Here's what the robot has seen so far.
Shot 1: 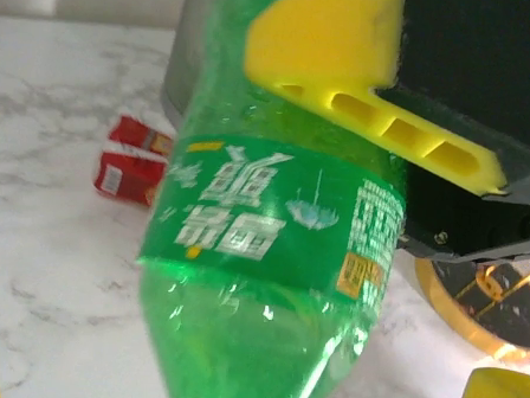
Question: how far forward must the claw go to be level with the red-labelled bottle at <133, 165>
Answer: 0.265 m

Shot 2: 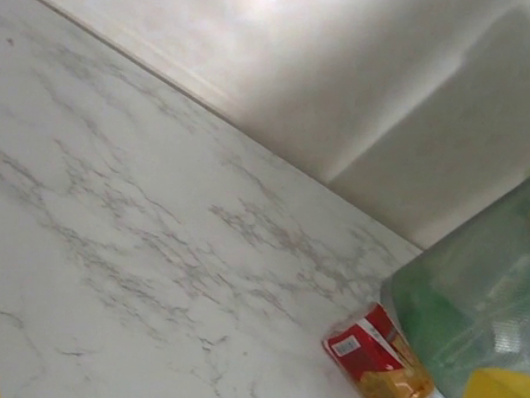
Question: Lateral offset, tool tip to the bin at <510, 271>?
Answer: right 0.270 m

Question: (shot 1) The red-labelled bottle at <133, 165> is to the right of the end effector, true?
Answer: no

